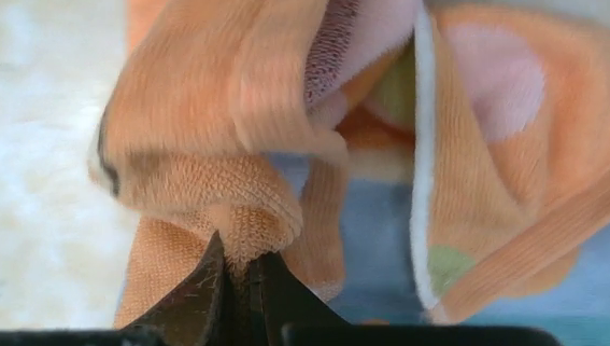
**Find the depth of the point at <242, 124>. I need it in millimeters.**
116 mm.

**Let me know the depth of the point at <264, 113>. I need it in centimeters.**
11.6 cm.

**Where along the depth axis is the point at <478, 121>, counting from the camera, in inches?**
6.4 in.

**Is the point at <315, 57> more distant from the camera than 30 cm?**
Nope.

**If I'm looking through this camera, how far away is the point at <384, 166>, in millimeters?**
175 mm.

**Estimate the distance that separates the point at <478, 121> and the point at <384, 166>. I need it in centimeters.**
3.5 cm.

